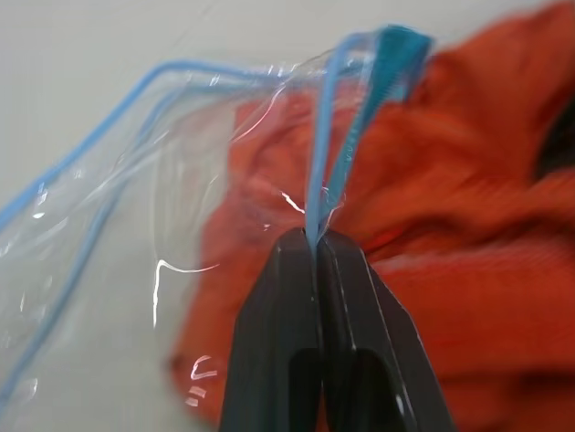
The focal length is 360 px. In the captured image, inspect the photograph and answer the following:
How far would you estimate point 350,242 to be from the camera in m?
0.081

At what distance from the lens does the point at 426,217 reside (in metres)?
0.099

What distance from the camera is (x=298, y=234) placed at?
8.5cm

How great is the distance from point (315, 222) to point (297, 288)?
0.026 m

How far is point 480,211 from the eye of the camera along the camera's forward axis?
96 millimetres

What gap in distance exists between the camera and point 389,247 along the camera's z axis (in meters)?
0.101

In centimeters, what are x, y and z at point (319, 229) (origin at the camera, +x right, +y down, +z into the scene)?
(0.8, 0.3, 8.7)

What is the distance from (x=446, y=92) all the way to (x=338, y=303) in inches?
3.97

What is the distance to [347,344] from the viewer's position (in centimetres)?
5.9

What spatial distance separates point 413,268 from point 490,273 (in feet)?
0.058

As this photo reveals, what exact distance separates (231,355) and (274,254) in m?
0.023

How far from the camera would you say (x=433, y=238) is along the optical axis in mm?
99

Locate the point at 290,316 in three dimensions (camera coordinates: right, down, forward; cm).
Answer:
(0.1, 1.7, 6.1)

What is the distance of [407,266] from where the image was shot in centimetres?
9.5

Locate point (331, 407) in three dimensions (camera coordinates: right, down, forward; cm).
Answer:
(0.8, 3.4, 6.4)

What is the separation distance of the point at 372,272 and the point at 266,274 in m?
0.022

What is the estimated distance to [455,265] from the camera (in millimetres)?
90

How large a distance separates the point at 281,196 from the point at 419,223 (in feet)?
0.144
